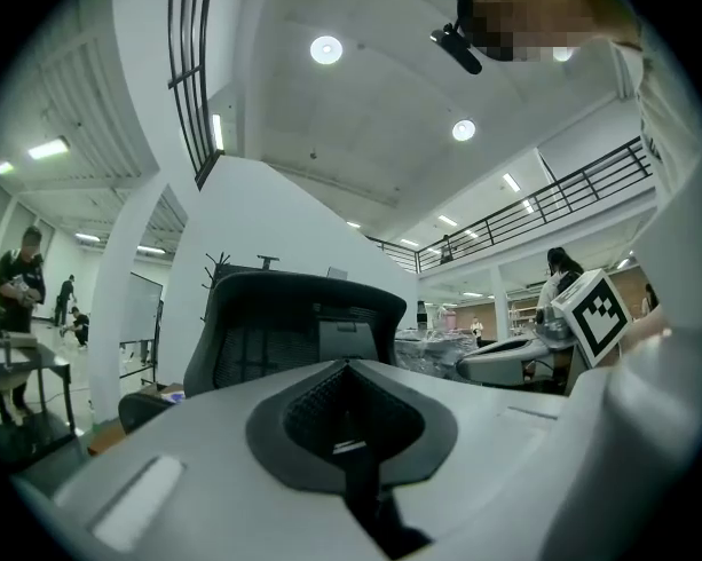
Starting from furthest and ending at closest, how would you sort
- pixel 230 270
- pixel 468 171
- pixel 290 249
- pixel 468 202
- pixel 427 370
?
pixel 468 202 → pixel 468 171 → pixel 290 249 → pixel 230 270 → pixel 427 370

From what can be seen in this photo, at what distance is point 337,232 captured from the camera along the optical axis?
2.642 meters

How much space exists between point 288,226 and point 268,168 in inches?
44.74

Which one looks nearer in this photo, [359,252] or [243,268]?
[243,268]

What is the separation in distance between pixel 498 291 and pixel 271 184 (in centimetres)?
479.4

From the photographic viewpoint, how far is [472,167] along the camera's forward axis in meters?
3.948

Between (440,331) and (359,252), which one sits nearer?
(440,331)

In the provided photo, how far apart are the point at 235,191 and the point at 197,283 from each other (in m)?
1.393

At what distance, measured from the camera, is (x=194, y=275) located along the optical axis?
1632mm

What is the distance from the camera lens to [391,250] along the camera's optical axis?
551.4 centimetres

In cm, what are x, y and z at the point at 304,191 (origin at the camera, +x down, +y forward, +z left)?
(-143.5, 253.1, 75.4)

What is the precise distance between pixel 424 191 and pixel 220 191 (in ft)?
20.237

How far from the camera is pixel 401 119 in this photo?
3366 mm

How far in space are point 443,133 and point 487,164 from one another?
1.508m

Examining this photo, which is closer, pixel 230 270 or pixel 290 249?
pixel 230 270

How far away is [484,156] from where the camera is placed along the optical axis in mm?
3463

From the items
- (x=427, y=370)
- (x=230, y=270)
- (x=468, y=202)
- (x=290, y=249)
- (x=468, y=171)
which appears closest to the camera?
(x=427, y=370)

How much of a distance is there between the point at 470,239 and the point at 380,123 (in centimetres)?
408.5

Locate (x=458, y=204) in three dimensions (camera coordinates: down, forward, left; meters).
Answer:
(-2.854, 5.590, -4.083)

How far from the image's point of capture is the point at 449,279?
443.2cm

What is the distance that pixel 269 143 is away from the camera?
4.054 m

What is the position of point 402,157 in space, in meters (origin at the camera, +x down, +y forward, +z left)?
(-3.765, 4.484, -1.600)

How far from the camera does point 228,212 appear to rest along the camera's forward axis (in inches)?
76.52
